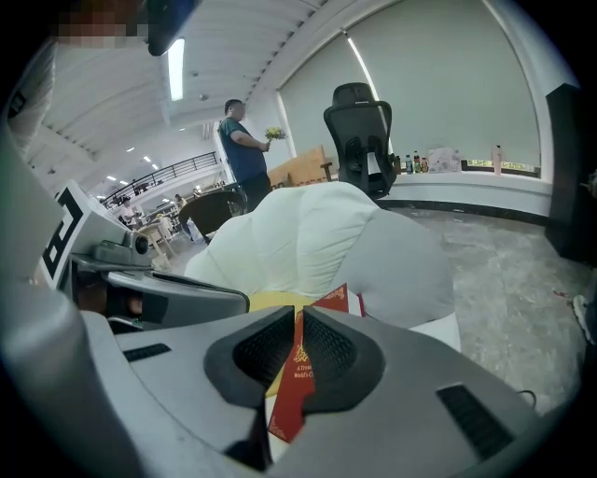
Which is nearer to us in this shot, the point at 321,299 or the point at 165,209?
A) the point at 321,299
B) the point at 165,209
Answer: A) the point at 321,299
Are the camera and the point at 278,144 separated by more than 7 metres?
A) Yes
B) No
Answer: B) No
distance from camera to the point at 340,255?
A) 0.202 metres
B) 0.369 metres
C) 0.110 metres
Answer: B) 0.369 metres
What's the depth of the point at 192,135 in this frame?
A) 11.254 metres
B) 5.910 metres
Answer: B) 5.910 metres
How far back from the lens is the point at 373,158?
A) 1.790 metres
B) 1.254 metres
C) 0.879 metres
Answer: C) 0.879 metres
